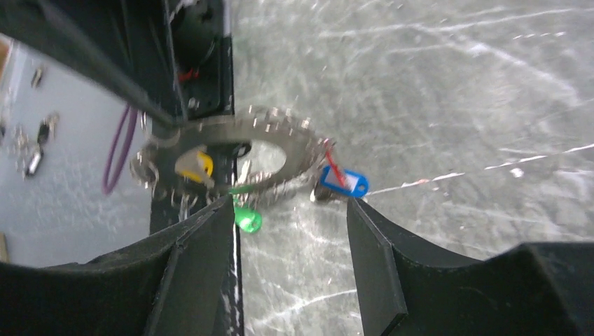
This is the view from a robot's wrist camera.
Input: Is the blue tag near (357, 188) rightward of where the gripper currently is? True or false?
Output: True.
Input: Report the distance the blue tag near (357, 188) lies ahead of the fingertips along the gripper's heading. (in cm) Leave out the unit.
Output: 8.0
